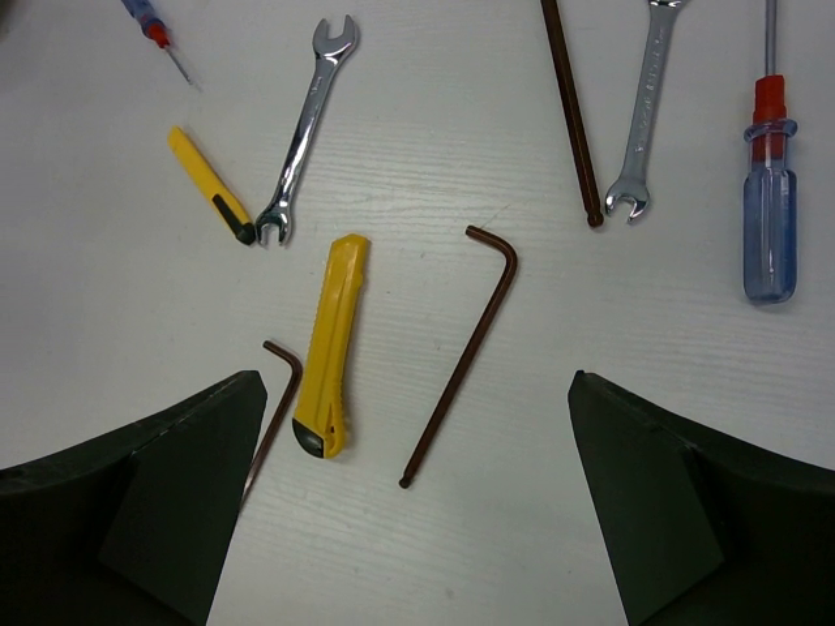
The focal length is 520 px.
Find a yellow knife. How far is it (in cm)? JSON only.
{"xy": [328, 346], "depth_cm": 28.8}
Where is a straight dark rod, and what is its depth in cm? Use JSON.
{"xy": [570, 111], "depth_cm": 26.1}
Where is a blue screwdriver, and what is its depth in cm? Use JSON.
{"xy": [770, 217], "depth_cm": 22.4}
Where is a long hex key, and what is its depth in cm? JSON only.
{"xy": [470, 348], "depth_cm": 27.0}
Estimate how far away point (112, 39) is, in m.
0.377
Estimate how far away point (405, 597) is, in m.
0.274
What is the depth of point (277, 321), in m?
0.313
